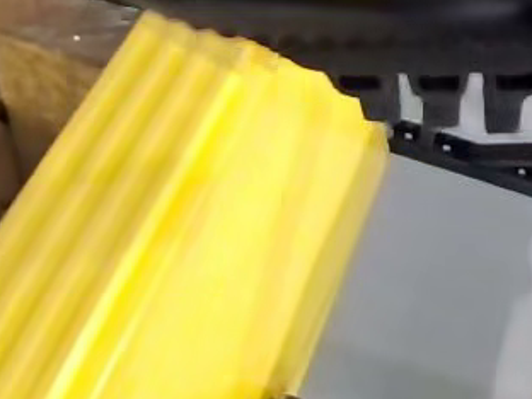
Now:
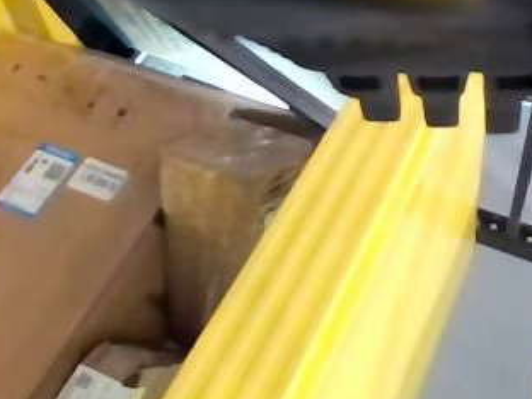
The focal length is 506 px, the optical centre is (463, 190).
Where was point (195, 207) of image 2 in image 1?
[40, 96]
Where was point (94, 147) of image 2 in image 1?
out of view
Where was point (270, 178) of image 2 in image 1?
hidden
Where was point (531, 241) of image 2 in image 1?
[447, 149]
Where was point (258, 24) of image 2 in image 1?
on the gripper
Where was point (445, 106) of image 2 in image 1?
on the gripper
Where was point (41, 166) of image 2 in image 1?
out of view
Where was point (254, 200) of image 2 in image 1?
hidden
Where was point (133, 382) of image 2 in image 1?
out of view
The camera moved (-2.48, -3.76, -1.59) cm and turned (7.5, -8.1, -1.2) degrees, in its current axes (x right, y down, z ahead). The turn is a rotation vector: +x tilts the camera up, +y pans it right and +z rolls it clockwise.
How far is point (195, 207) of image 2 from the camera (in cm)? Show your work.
Match in image 1: (40, 96)
Lens distortion: small
Corrected for the turn = (40, 96) rotated by (-7.5, 8.1, 1.2) degrees = (156, 162)
Shift in y = 162 - 207 = -45 px
Pixels from centre = 162 - 190 = -28 px
Depth = (focal length * move down - pixels from centre * move ahead) / shift = (506 * (-3.76) - (-28) * (-1.59)) / (-45) = (-1902.56 - 44.52) / (-45) = -1947.08 / (-45) = 43.3 cm
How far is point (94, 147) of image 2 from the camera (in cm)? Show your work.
Match in image 1: out of view, so can't triangulate
Estimated depth: about 47.5 cm
